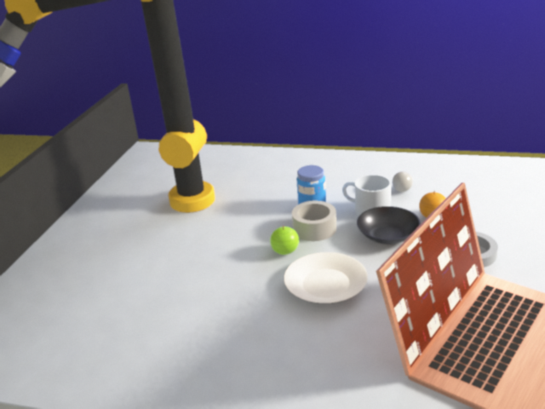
<question>Tell me how far into the scene the plate at (325, 277) sits, measured from the camera. In centimetres, please.</question>
<answer>133</answer>
<question>Depth-wise, how much farther is the spot at pixel (197, 111) than the mug at (370, 198) (centimetres)?</question>
<answer>256</answer>
<question>I'm trying to tell which is farther from the camera, the spot at pixel (237, 46) or the spot at pixel (451, 299).</question>
<answer>spot at pixel (237, 46)</answer>
<question>The spot at pixel (275, 92) vs the laptop at (463, 316): is the first one farther from the camera?</question>
<answer>yes</answer>
